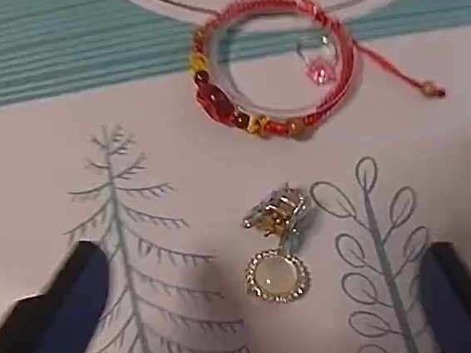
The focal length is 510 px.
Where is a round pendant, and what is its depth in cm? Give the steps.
Pixel: (277, 275)
Edges: (246, 276), (308, 276)
Apparent size = 308 - 246 = 62 px
Real size: about 2.1 cm
Distance from the camera = focal length * real size / apparent size = 510 * 2.1 / 62 = 17.3 cm
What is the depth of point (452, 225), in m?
0.17
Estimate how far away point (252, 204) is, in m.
0.17
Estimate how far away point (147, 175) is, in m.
0.18
